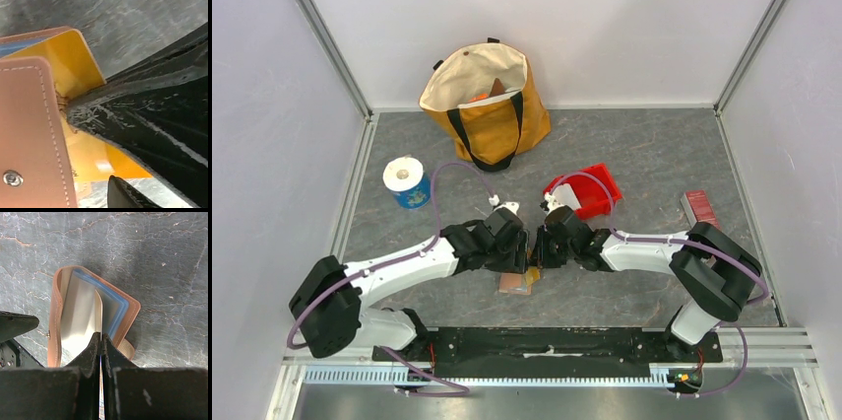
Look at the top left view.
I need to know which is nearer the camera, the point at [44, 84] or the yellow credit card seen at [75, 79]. The point at [44, 84]
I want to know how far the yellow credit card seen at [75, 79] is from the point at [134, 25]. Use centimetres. About 6.5 centimetres
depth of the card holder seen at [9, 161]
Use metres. About 0.143 metres
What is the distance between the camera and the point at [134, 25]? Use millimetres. About 204 millimetres
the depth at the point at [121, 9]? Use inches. About 7.8 inches
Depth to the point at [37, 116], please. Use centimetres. About 13.0 centimetres
